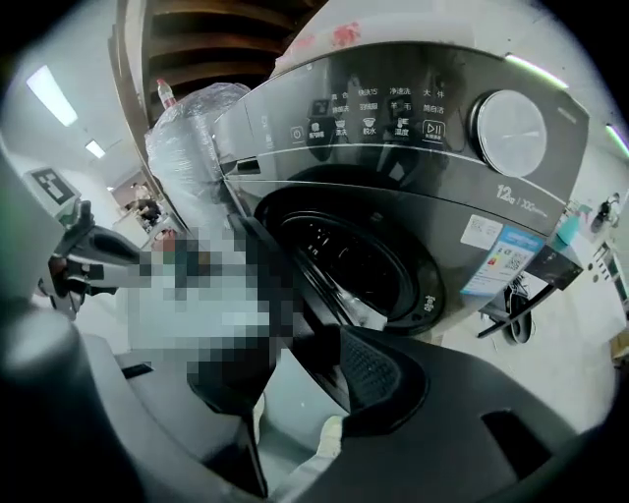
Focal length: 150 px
Please identify which of the spot at pixel <274, 118> and the spot at pixel <247, 204> is nearest the camera.
Answer: the spot at pixel <274, 118>
I want to know how far the spot at pixel <307, 119> is from the camera.
Answer: ~123 mm
Please tell me the depth of the spot at pixel <409, 231> as seen from the camera.
Answer: ~148 mm
I need the actual distance from the spot at pixel <274, 118> to the spot at pixel <409, 231>, not the on-screen one.
Answer: ~206 mm
Which of these is closer to the viewer: the spot at pixel <428, 216> or the spot at pixel <379, 206>?
Answer: the spot at pixel <428, 216>
Check whether the distance from the camera to the spot at pixel <275, 166> exceeds 270 mm. (Y/N)
Answer: N
